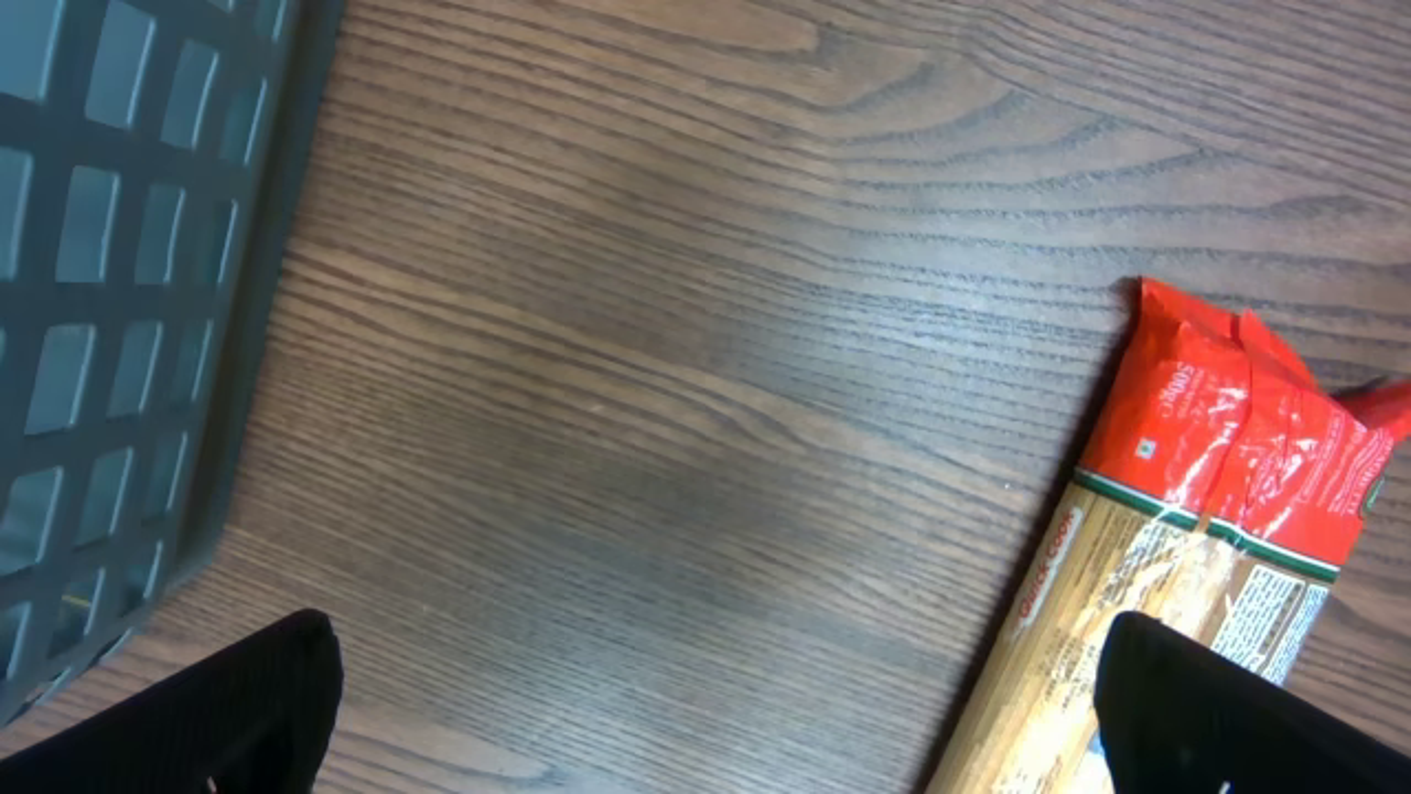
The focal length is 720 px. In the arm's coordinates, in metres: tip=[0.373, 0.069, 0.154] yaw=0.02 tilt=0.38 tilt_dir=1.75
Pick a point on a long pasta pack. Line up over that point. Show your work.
Long pasta pack: pixel (1226, 477)
Where the gripper would land: (734, 458)
Error right in the picture ≈ 0.152 m
Error up in the picture ≈ 0.002 m
Picture right, in the arm's axes = (cos(yaw), sin(yaw)) = (cos(0.02), sin(0.02)) = (1.000, 0.020)
Picture up, in the arm's axes = (-sin(yaw), cos(yaw)) = (-0.020, 1.000)
Move = error right × picture right + error up × picture up = 0.152 × (1.000, 0.020) + 0.002 × (-0.020, 1.000) = (0.152, 0.005) m
Goal = tip + move = (0.373, 0.069) + (0.152, 0.005) = (0.525, 0.074) m
Distance to move = √(0.152² + 0.005²) = 0.152 m
Lined up already (within 0.02 m)? 0.152 ≥ 0.02, so no
